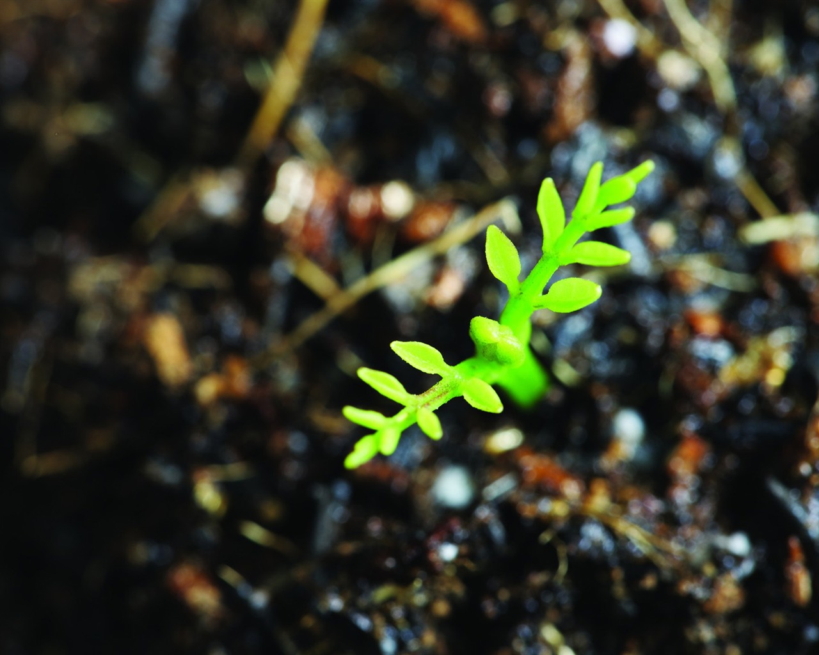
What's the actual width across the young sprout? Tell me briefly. Approximately 0.7cm.
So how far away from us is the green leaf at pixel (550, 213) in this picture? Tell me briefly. Around 5.4cm.
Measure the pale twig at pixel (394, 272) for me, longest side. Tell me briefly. My estimate is 2.0cm.
